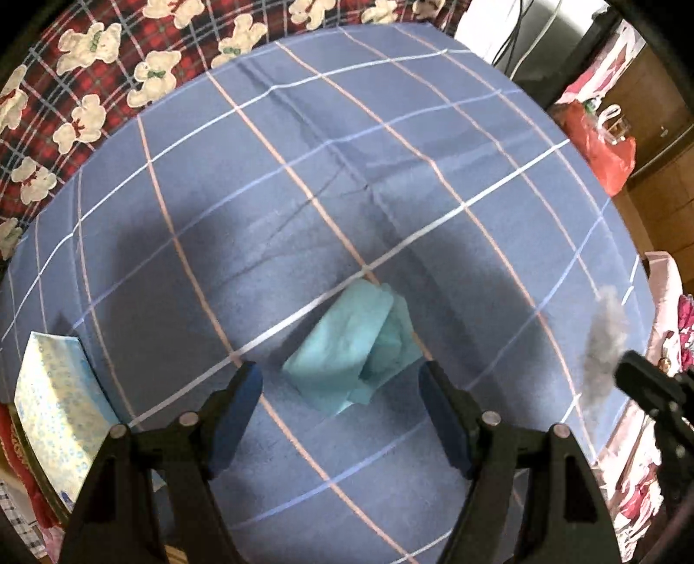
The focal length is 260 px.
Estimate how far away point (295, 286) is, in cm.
14.7
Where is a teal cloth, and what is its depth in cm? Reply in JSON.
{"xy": [362, 343], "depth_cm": 12.6}
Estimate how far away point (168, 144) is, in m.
0.167
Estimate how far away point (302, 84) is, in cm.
18.4
